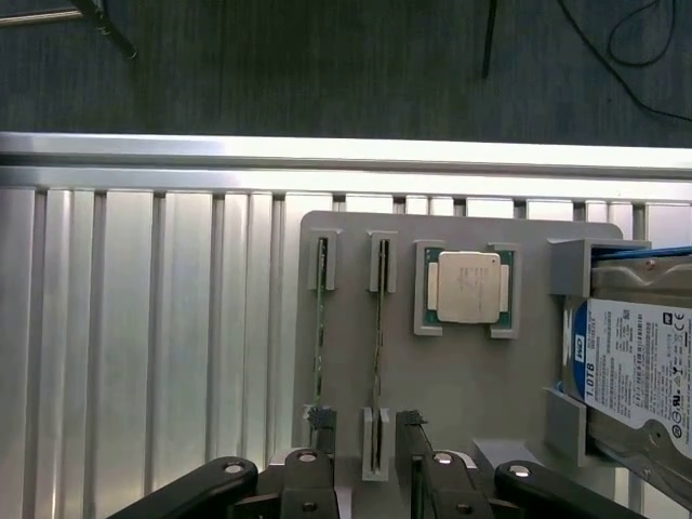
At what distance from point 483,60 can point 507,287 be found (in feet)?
3.505

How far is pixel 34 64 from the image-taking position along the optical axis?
3.669 feet

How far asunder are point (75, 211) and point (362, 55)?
103.1 centimetres

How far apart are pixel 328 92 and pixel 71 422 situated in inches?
40.55

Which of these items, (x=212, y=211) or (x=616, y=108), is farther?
(x=616, y=108)

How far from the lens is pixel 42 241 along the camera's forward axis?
11.06 inches

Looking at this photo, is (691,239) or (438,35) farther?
(438,35)

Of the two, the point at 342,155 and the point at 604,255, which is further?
the point at 342,155

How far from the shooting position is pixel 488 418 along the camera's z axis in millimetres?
269

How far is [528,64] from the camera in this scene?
1.146 meters

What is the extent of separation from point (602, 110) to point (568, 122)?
10.4 cm

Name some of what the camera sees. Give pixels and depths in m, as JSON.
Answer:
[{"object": "gray tray", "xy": [454, 378], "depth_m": 0.269}, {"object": "chip", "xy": [467, 285], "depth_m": 0.258}, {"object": "holder", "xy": [454, 401], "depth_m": 0.269}, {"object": "ram", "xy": [378, 336], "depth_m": 0.264}, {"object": "drive", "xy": [638, 358], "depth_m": 0.197}, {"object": "floor", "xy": [325, 65], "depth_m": 1.133}]

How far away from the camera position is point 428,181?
0.282 m

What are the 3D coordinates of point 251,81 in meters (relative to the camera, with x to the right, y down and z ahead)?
(-0.249, -0.486, 1.126)

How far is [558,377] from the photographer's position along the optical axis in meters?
0.270

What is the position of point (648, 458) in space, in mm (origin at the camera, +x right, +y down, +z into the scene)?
(136, 87, 188)

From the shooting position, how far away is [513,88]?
1.141 metres

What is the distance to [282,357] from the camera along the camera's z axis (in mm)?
276
